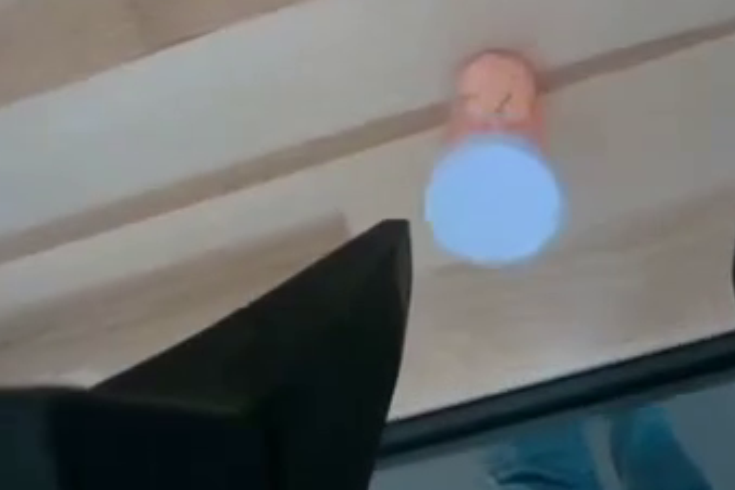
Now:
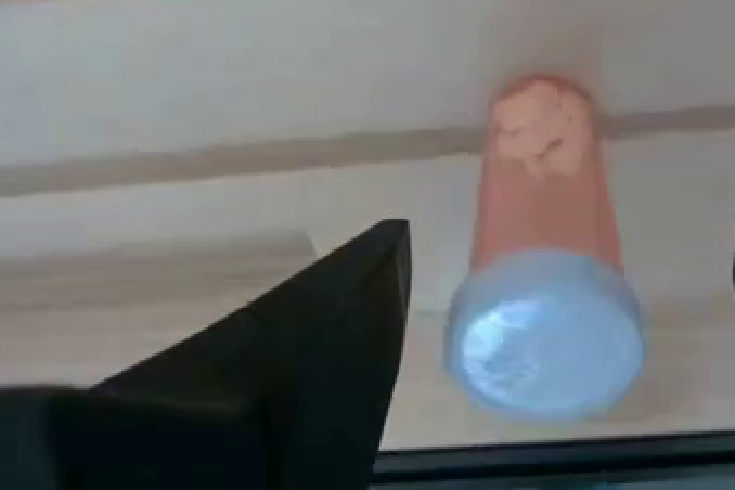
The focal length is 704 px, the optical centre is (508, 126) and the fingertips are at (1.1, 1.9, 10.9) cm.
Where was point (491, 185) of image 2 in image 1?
[463, 140]
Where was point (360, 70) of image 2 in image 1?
[357, 72]
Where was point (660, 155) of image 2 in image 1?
[591, 95]
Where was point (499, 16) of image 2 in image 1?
[449, 11]
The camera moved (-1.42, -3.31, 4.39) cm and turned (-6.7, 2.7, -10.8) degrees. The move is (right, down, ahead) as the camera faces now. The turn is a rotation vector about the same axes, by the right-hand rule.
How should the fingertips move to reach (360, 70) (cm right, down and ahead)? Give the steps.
In image 1: (357, 72)
Lens distortion: small
Without the rotation = (357, 72) rotated by (6.7, -2.7, 10.8) degrees = (340, -44)
Shift in y = -44 - 70 = -114 px
Pixels from centre = -44 - 126 = -170 px
Depth = (focal length × move down - pixels from centre × move ahead) / shift = (704 × (-3.31) - (-170) × 4.39) / (-114) = (-2330.24 - (-746.3)) / (-114) = -1583.94 / (-114) = 13.9 cm
Right of the camera = (x - centre x) × depth / focal length = (360 - 508) × 13.9 / 704 = -2.9 cm
Down from the camera = (y - centre y) × depth / focal length = (70 - 126) × 13.9 / 704 = -1.1 cm
From the fingertips = (right, down, depth) - fingertips = (-2.9, -1.1, 13.9) - (1.1, 1.9, 10.9) = (-4.0, -3.0, 3.0) cm
Would closing now pinch that exact spot? no
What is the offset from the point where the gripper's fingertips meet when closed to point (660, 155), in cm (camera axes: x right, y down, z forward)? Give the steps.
In image 1: (591, 95)
Lens distortion: small
Without the rotation = (591, 95) rotated by (6.7, -2.7, 10.8) degrees = (571, 26)
Shift in y = 26 - 155 = -129 px
Pixels from centre = 26 - 126 = -100 px
Depth = (focal length × move down - pixels from centre × move ahead) / shift = (704 × (-3.31) - (-100) × 4.39) / (-129) = (-2330.24 - (-439)) / (-129) = -1891.24 / (-129) = 14.7 cm
Right of the camera = (x - centre x) × depth / focal length = (660 - 508) × 14.7 / 704 = 3.2 cm
Down from the camera = (y - centre y) × depth / focal length = (155 - 126) × 14.7 / 704 = 0.6 cm
From the fingertips = (right, down, depth) - fingertips = (3.2, 0.6, 14.7) - (1.1, 1.9, 10.9) = (2.1, -1.3, 3.8) cm
Would closing now pinch that exact spot? no
